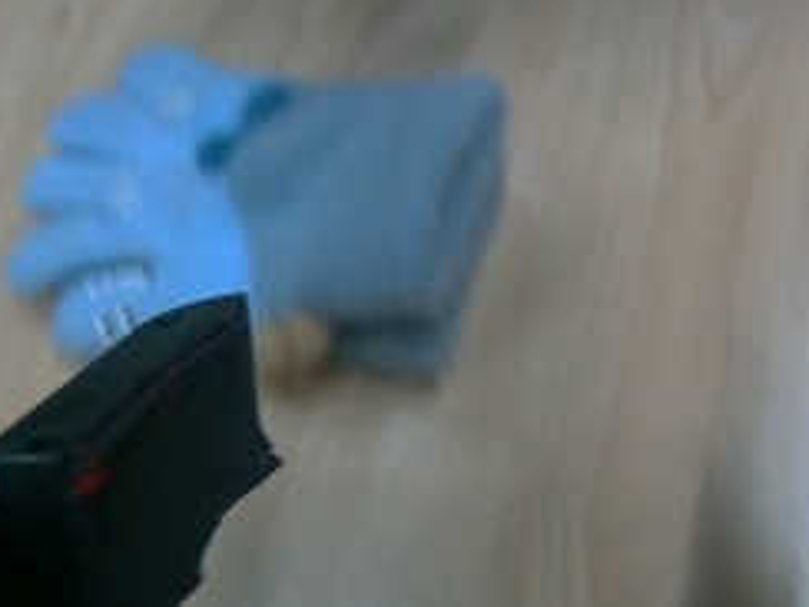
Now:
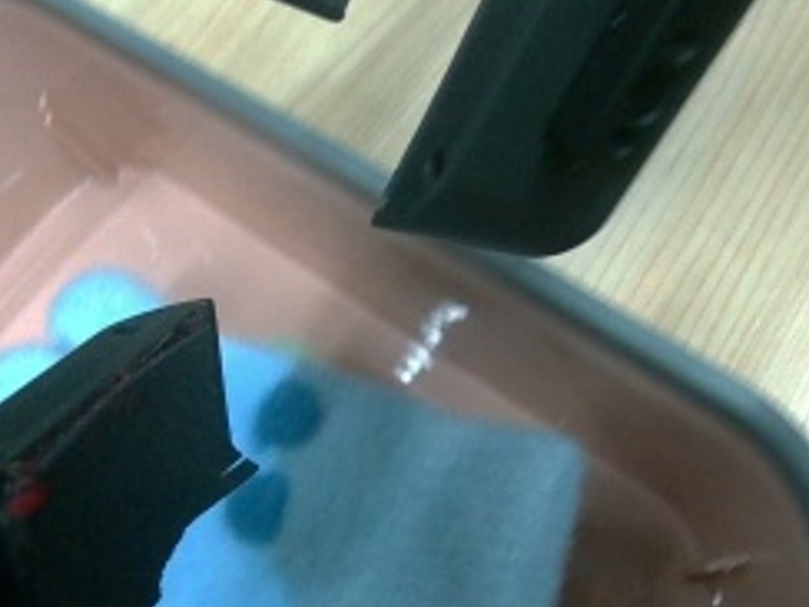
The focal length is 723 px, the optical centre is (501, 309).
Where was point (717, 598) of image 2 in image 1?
out of view
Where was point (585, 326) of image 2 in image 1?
moved
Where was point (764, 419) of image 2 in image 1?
moved
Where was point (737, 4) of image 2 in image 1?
moved
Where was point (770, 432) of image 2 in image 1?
moved
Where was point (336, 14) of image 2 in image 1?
moved
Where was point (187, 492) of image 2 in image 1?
on the gripper
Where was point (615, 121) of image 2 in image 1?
moved
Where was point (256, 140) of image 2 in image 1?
out of view
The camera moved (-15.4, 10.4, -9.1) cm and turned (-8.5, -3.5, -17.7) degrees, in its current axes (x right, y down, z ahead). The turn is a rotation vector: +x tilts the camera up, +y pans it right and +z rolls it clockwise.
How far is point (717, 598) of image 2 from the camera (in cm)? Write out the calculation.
Match in image 1: out of view, so can't triangulate
Depth ~ 17.9 cm
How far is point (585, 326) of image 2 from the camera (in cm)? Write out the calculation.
Match in image 1: it moved, so can't triangulate
Depth ~ 12.8 cm
